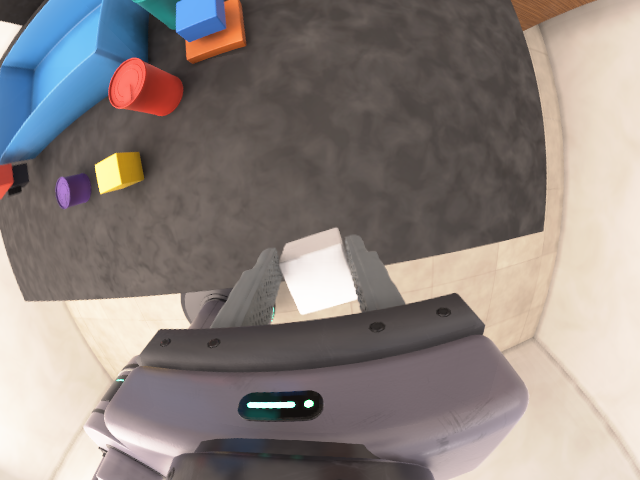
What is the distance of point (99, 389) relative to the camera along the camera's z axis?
4.467 feet

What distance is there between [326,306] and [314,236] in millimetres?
60

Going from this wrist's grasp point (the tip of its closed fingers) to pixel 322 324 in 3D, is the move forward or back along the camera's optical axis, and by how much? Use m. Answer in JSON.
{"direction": "back", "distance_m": 0.114}

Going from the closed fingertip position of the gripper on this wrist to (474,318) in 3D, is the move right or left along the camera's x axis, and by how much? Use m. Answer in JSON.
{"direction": "right", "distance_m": 0.049}

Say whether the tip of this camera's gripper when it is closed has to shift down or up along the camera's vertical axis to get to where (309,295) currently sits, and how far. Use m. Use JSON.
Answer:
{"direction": "down", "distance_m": 0.031}

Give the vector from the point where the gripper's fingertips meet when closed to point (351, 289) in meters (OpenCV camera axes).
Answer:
(0.030, 0.026, 0.002)

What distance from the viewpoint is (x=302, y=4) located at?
9.78 inches

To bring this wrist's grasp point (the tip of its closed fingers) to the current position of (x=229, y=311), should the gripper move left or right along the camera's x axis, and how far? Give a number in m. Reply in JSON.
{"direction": "left", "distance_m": 0.036}

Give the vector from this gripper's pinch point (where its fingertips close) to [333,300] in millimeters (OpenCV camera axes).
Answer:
(16, 35, 5)

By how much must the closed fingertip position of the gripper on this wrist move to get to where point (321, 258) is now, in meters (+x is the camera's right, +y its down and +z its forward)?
(0.006, 0.001, -0.007)

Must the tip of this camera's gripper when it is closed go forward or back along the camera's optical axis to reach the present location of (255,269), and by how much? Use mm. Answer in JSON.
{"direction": "back", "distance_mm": 39}

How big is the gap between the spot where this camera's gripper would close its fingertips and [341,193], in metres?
0.18

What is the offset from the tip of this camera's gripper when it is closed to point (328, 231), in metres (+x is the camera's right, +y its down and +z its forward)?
(0.013, -0.020, 0.026)

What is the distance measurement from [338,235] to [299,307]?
6.6 centimetres

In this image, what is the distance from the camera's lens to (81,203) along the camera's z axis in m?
0.34

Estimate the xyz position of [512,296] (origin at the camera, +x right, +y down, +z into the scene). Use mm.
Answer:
(1293, 379, 1264)

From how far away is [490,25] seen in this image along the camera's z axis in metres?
0.24

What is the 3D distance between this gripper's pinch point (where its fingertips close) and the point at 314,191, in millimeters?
178

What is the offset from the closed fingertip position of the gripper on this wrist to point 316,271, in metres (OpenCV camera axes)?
(0.003, 0.011, -0.004)

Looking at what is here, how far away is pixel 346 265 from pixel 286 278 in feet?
0.15
